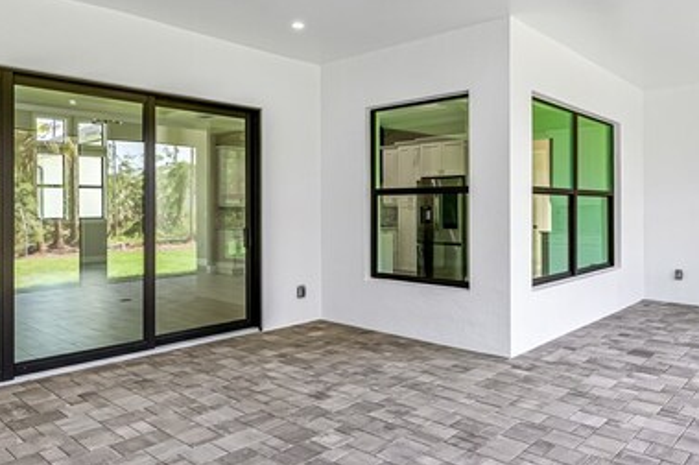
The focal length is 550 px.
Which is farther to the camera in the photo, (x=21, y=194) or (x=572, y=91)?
(x=572, y=91)

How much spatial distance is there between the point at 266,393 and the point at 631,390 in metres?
2.61

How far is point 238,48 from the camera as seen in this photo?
5.54 metres

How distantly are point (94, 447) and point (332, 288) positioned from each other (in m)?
3.42

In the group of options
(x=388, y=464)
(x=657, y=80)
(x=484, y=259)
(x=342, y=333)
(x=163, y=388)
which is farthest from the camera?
(x=657, y=80)

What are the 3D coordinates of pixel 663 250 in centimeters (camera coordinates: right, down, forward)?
(426, 23, 740)

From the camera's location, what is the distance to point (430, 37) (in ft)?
17.2

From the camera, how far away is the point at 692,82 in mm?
6952

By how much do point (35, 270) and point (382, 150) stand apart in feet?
11.2

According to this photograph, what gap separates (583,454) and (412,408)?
108cm

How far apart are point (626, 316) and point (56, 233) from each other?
607 centimetres

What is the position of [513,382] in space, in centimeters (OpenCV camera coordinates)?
(122, 111, 413)

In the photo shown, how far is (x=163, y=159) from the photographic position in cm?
516

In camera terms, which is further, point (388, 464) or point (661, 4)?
point (661, 4)

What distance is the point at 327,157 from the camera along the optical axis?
6.29m

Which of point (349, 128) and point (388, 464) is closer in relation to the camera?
point (388, 464)

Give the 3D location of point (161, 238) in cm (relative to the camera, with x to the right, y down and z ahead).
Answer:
(-173, 5, 514)

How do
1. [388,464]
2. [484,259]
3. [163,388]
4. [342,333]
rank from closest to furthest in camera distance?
[388,464]
[163,388]
[484,259]
[342,333]

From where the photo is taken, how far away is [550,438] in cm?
318

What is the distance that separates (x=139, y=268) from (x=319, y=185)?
223cm

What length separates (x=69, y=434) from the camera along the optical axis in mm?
3332

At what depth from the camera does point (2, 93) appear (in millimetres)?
4135

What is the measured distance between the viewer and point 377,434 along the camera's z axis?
327cm
